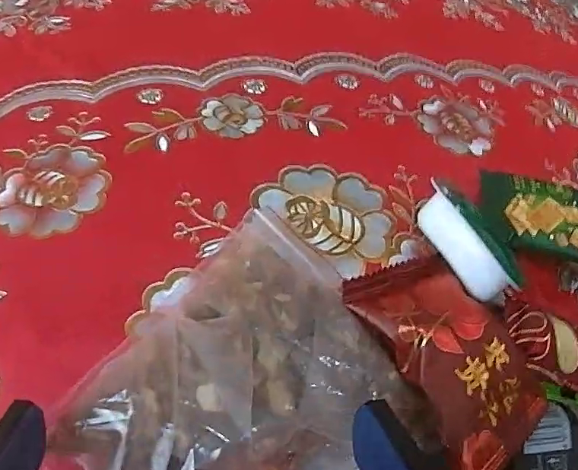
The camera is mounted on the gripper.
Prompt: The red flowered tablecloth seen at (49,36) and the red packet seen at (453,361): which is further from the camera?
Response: the red flowered tablecloth

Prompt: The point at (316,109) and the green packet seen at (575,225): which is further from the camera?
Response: the point at (316,109)

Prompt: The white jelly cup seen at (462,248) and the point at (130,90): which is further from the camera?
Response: the point at (130,90)

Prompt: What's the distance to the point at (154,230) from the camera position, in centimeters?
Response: 16.7 cm

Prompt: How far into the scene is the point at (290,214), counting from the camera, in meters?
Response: 0.183 m

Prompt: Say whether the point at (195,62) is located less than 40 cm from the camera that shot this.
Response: yes

